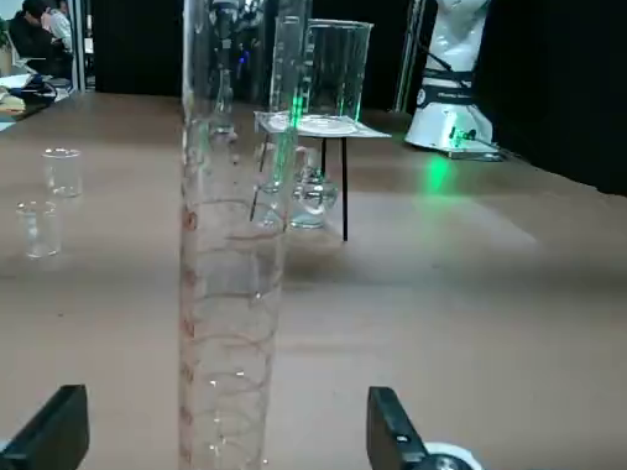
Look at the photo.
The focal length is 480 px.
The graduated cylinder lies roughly 51 mm from the fingertips.
